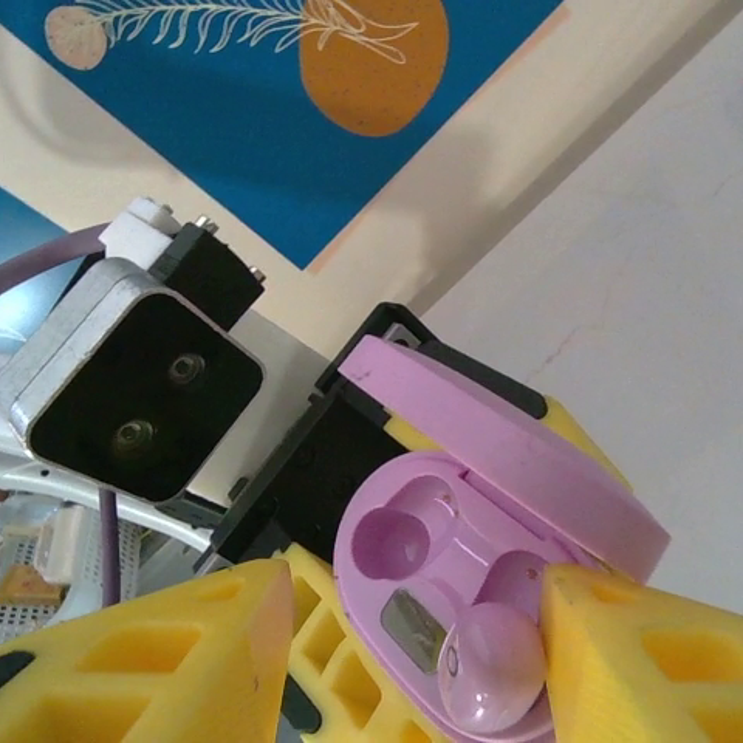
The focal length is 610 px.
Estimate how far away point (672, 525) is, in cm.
41.6
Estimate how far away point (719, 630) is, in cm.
6.9
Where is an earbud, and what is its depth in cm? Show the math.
Position in the image: (489, 667)
Opposite edges: (437, 668), (545, 668)
Apparent size = 545 - 437 = 108 px
Physical size ≈ 1.6 cm
Depth = focal length × physical size / apparent size = 610 × 1.6 / 108 = 9.0 cm
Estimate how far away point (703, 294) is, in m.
0.496
